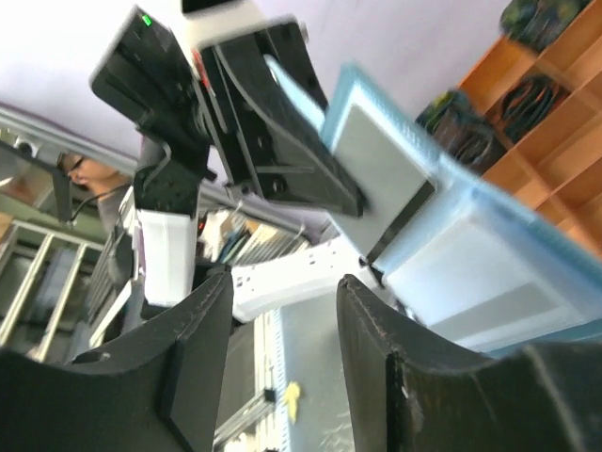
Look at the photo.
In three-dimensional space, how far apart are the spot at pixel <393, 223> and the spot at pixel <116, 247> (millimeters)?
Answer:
Approximately 570mm.
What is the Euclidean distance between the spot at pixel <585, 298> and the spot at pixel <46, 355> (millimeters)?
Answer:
Approximately 4133mm.
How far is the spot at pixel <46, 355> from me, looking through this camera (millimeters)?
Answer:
Approximately 3413mm.
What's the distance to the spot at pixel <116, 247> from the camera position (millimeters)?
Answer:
Approximately 652mm.
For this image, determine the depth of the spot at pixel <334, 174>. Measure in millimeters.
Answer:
Approximately 208mm.
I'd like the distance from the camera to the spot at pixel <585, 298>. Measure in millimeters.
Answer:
Approximately 160mm.
